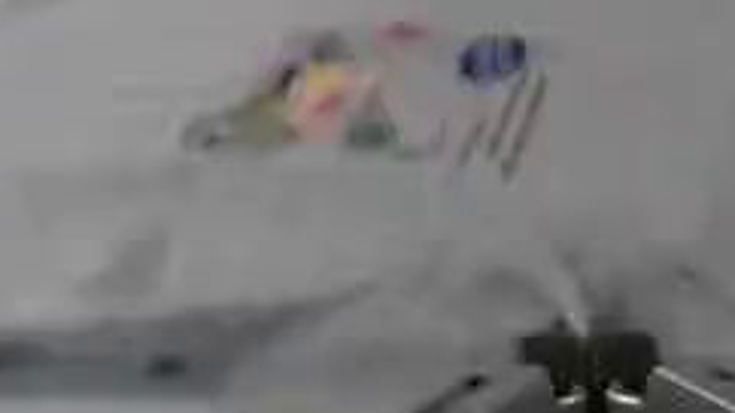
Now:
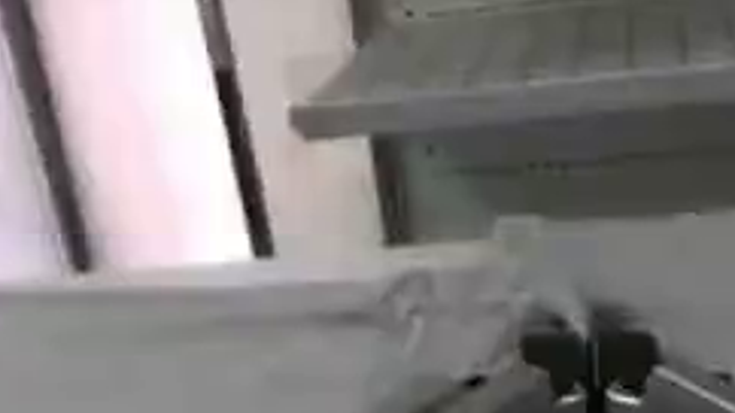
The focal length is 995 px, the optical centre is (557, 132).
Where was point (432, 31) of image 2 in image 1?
out of view
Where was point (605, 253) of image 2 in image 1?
out of view
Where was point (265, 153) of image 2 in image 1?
out of view
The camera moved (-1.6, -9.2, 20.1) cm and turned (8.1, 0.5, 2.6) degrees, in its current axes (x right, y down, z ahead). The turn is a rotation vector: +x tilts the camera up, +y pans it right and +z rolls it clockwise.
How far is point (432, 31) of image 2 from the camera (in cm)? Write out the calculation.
Match in image 1: out of view, so can't triangulate
Depth ~ 129.3 cm
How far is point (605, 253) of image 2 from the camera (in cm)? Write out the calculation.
Match in image 1: out of view, so can't triangulate
Depth ~ 44.8 cm
